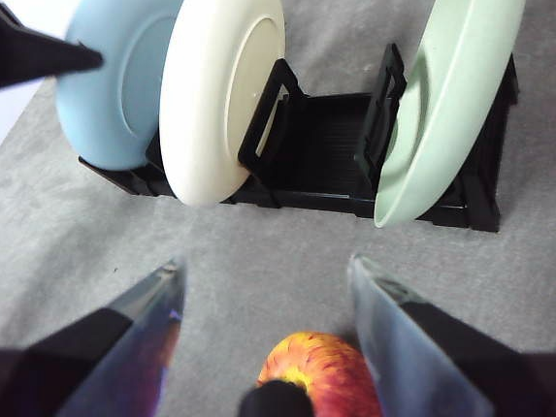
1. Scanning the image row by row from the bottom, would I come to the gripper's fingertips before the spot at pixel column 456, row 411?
No.
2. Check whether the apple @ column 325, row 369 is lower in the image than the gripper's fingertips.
Yes.
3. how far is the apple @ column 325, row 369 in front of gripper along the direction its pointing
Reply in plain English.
The along-axis distance from the fingertips to the apple @ column 325, row 369 works out to 7 centimetres.
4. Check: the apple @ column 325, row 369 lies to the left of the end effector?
No
